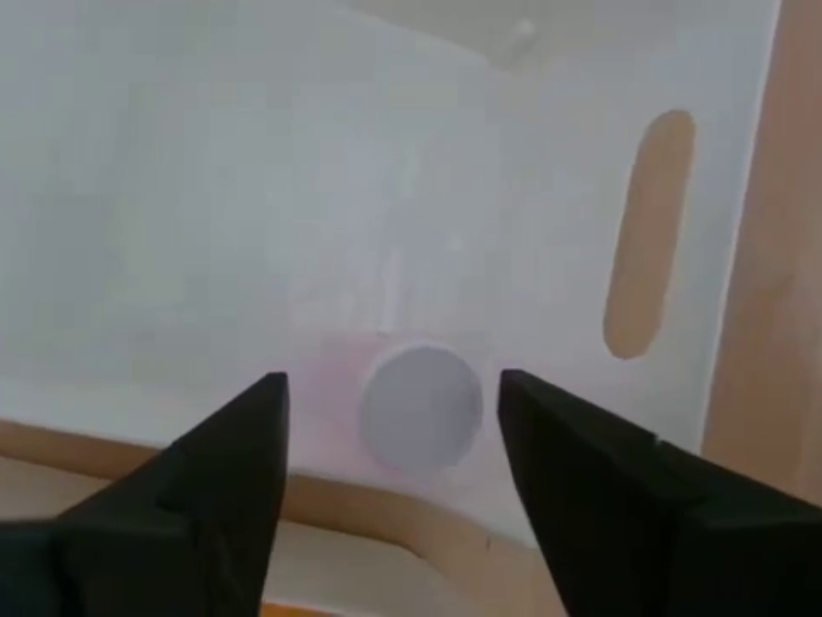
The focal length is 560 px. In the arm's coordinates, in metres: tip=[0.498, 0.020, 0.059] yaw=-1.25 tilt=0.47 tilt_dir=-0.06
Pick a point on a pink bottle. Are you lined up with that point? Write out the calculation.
Pink bottle: pixel (420, 407)
Spot straight below the gripper: (400, 404)
Offset right in the image ≈ 0.002 m
Offset up in the image ≈ -0.001 m
Image right, in the arm's axes = (cos(yaw), sin(yaw)) = (cos(-1.25), sin(-1.25)) = (0.315, -0.949)
Image up, in the arm's axes = (-sin(yaw), cos(yaw)) = (0.949, 0.315)
Move = offset right * image right + offset up * image up = 0.002 * (0.315, -0.949) + (-0.001) * (0.949, 0.315) = (0.000, -0.002) m
Target = tip + move = (0.498, 0.020) + (0.000, -0.002) = (0.498, 0.018) m
Length of the move = sqrt(0.000^2 + (-0.002)^2) = 0.002 m
Lined up (within 0.02 m)? 0.002 < 0.02, so yes
